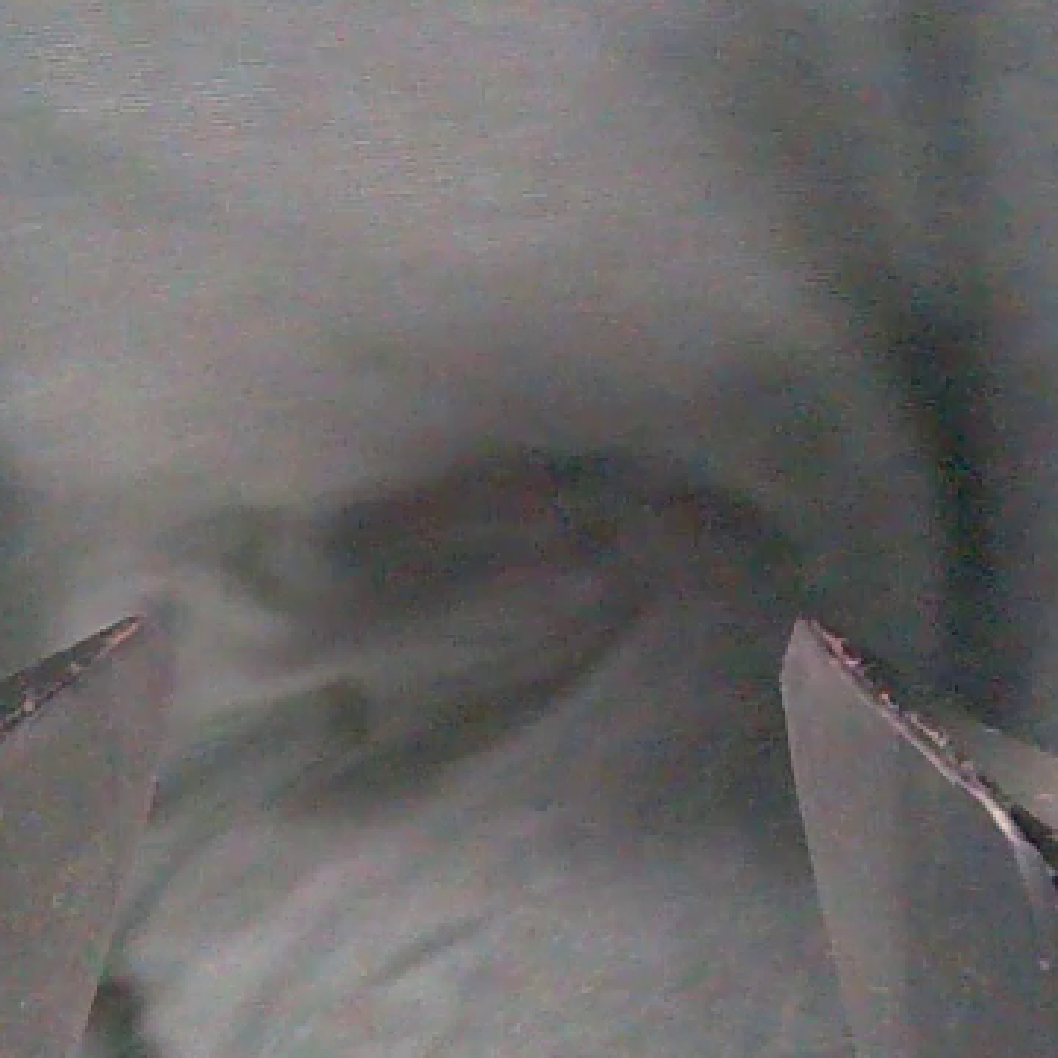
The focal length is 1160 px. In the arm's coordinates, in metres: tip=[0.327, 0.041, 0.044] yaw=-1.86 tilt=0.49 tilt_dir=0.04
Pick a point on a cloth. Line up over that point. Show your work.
Cloth: pixel (480, 257)
Where the gripper would land: (519, 545)
Error right in the picture ≈ -0.006 m
Error up in the picture ≈ 0.044 m
Picture right, in the arm's axes = (cos(yaw), sin(yaw)) = (cos(-1.86), sin(-1.86)) = (-0.285, -0.958)
Picture up, in the arm's axes = (-sin(yaw), cos(yaw)) = (0.958, -0.285)
Move = error right * picture right + error up * picture up = -0.006 * (-0.285, -0.958) + 0.044 * (0.958, -0.285) = (0.044, -0.007) m
Goal = tip + move = (0.327, 0.041) + (0.044, -0.007) = (0.371, 0.034) m
Length of the move = sqrt(0.044^2 + (-0.007)^2) = 0.045 m
Lined up to begin with (within 0.02 m)? 0.045 >= 0.02, so no
